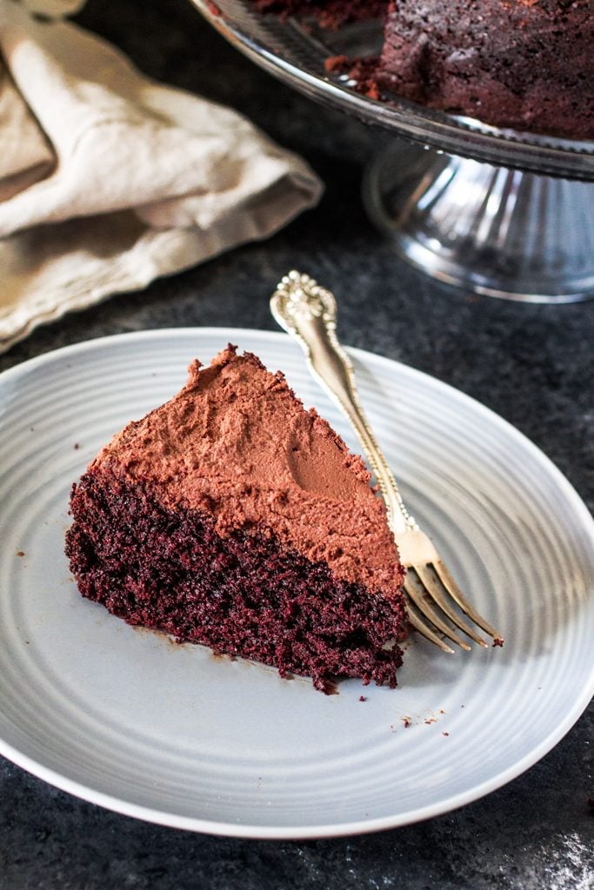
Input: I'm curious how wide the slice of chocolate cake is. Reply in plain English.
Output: 3.4 in wide.
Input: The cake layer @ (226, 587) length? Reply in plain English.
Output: About 4.6 in.
